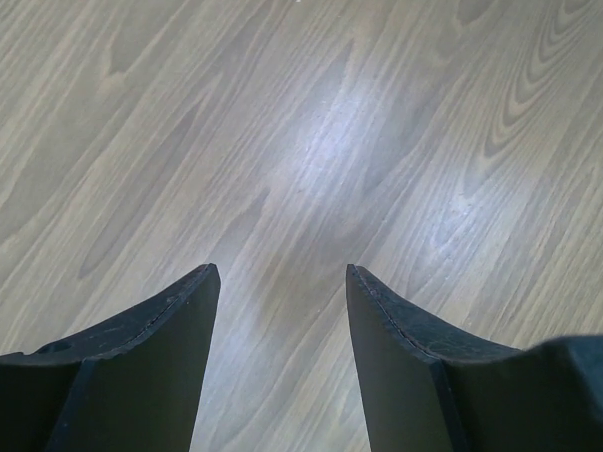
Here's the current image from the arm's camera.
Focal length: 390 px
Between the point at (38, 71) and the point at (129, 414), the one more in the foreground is the point at (129, 414).
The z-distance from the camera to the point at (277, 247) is 11 inches.
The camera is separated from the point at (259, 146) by 12 inches.
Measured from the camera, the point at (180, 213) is 11 inches away.
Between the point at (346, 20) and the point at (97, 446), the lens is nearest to the point at (97, 446).
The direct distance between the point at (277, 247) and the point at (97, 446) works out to 9 inches.
